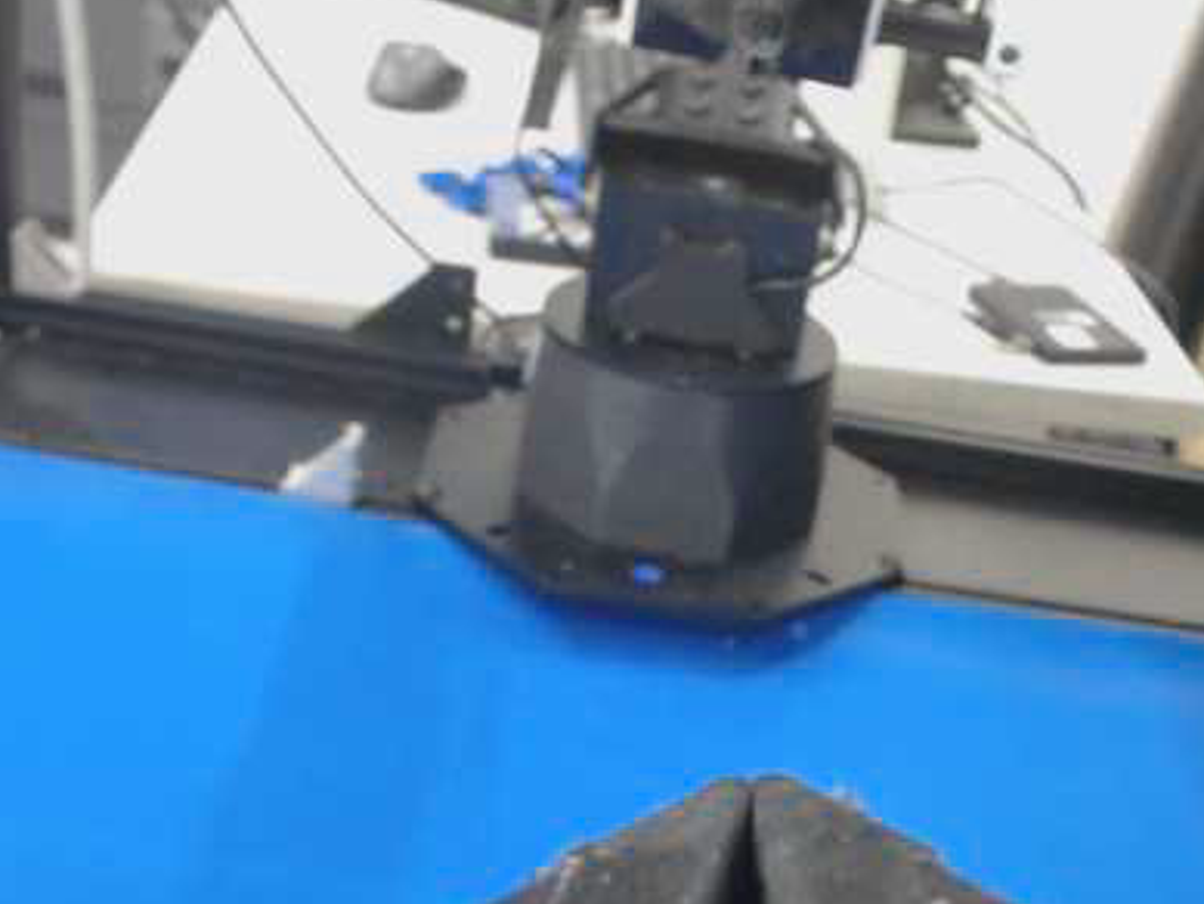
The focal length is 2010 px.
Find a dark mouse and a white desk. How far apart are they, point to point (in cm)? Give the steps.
Dark mouse: at (419, 72), depth: about 141.0 cm
White desk: at (348, 162), depth: about 127.0 cm
Offset across the image: about 10.6 cm
Depth offset = 141.0 - 127.0 = 14.0 cm
Straight-line distance = sqrt(offset across the image^2 + depth offset^2) = sqrt(10.6^2 + 14.0^2) = 17.6 cm
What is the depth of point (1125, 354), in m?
1.197
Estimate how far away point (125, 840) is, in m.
0.611
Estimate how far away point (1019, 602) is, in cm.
84.3
